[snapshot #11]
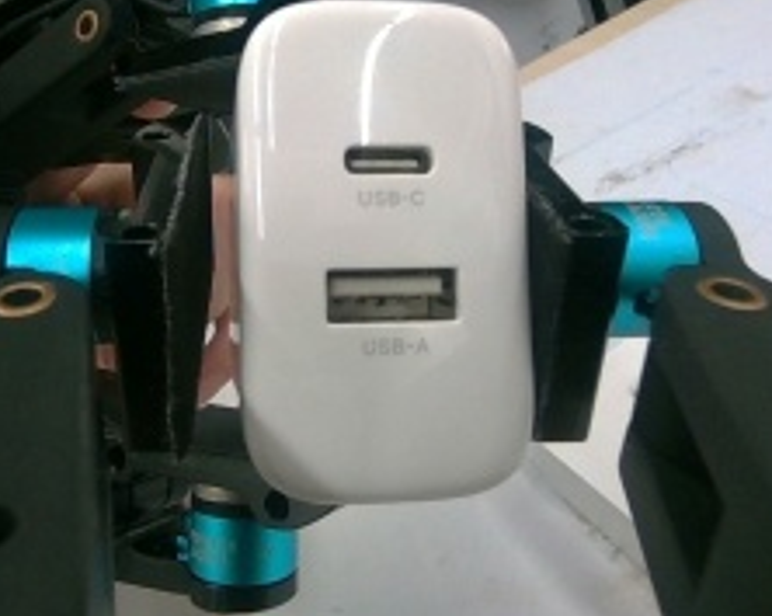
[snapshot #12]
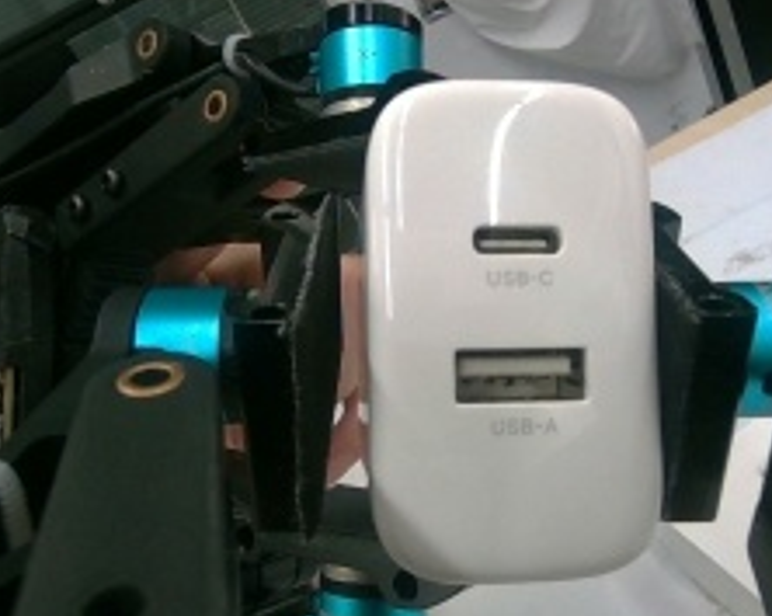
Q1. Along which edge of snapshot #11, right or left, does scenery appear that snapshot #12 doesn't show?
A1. right

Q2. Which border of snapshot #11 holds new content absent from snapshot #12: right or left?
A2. right

